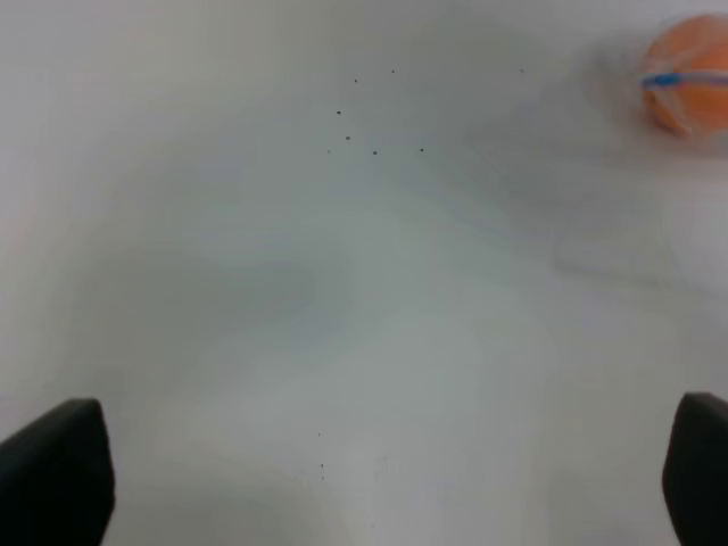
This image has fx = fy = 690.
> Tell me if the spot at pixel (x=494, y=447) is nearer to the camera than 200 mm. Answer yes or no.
No.
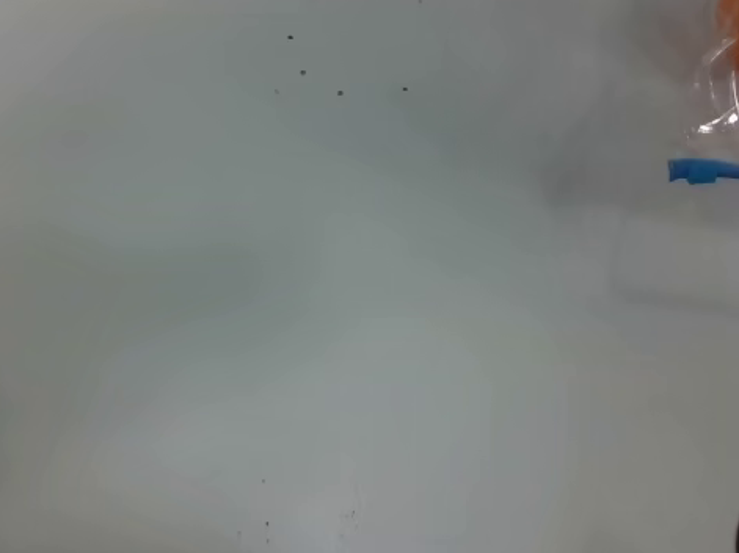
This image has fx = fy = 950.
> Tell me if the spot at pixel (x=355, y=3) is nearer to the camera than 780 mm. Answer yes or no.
Yes.
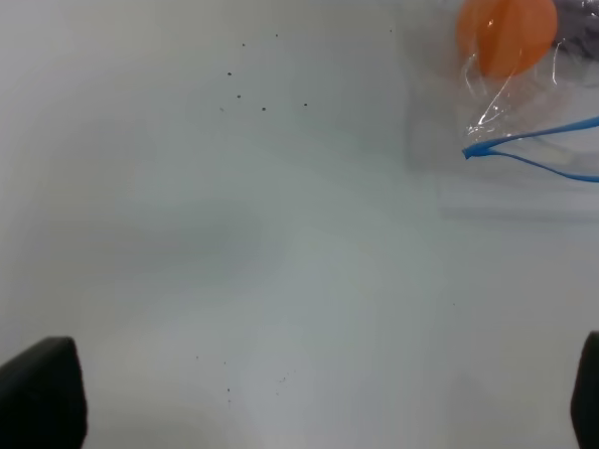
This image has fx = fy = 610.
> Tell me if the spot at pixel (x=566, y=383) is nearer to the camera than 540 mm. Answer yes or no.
Yes.
